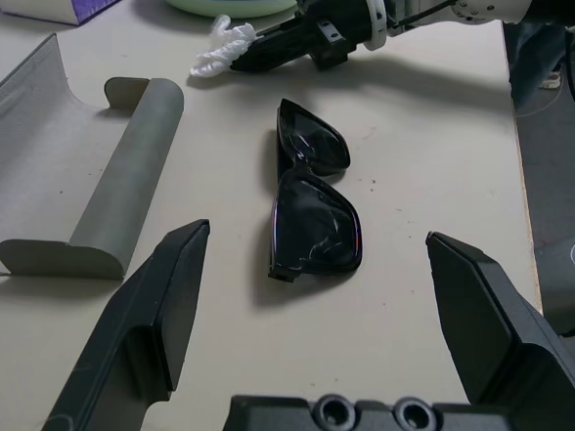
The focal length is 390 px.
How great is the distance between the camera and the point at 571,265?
1.303 feet

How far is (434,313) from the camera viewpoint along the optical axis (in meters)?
0.218

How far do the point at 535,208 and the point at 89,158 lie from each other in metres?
1.506

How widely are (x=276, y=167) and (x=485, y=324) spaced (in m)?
0.220

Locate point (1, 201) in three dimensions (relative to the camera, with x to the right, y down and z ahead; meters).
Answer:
(-0.184, -0.009, 0.244)

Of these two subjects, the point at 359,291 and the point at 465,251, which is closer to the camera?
the point at 465,251

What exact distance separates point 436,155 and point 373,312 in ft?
0.526

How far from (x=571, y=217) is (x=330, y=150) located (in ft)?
4.718

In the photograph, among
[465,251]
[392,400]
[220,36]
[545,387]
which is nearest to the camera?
[545,387]

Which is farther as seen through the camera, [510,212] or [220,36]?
[220,36]

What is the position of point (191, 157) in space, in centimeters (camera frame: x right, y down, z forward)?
(-7.4, -4.4, 29.4)

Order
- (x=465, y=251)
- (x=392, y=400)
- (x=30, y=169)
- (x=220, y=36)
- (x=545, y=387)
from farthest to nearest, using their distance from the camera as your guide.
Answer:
1. (x=220, y=36)
2. (x=30, y=169)
3. (x=392, y=400)
4. (x=465, y=251)
5. (x=545, y=387)

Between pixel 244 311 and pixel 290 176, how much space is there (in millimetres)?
93

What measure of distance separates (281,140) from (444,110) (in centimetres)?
17.3

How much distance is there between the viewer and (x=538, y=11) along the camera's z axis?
1.128ft

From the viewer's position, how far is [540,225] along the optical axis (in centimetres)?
132.7

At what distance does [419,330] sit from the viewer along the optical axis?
0.210 meters

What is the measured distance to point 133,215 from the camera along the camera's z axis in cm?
23.0

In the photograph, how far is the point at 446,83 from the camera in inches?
15.50

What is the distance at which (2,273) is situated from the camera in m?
0.216

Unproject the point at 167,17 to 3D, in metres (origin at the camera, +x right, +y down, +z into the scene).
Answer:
(-0.145, -0.241, 0.466)

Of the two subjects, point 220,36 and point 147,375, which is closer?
point 147,375

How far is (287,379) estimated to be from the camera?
0.188 metres
